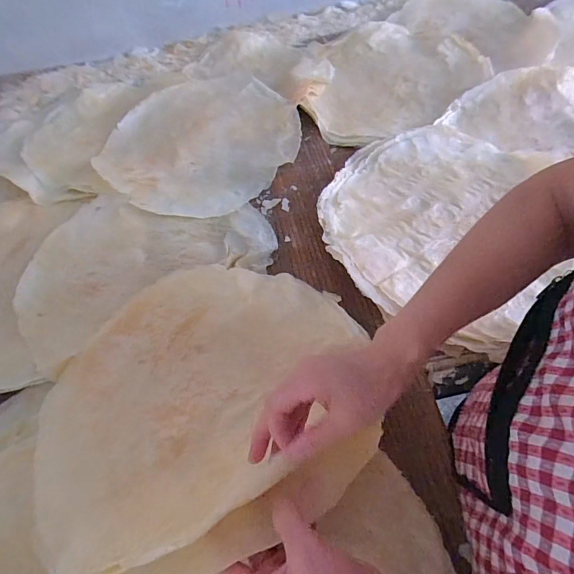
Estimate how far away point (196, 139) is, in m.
0.652
